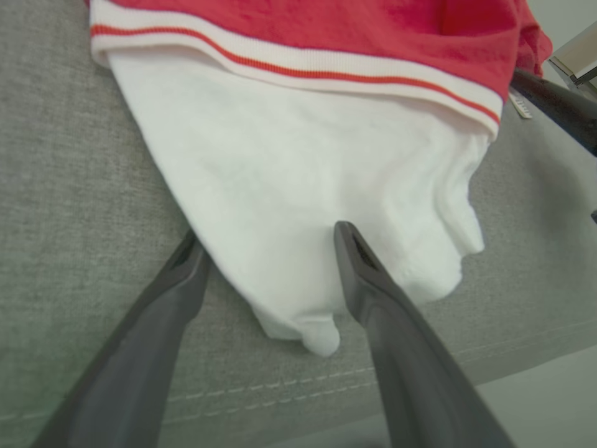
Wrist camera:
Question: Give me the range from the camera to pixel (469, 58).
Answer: About 143 millimetres from the camera.

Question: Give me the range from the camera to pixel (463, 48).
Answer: About 143 millimetres from the camera.

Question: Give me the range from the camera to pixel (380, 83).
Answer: About 132 millimetres from the camera.

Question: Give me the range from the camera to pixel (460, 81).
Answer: About 140 millimetres from the camera.

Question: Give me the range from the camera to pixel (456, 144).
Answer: About 145 millimetres from the camera.

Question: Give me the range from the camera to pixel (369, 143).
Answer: About 128 millimetres from the camera.

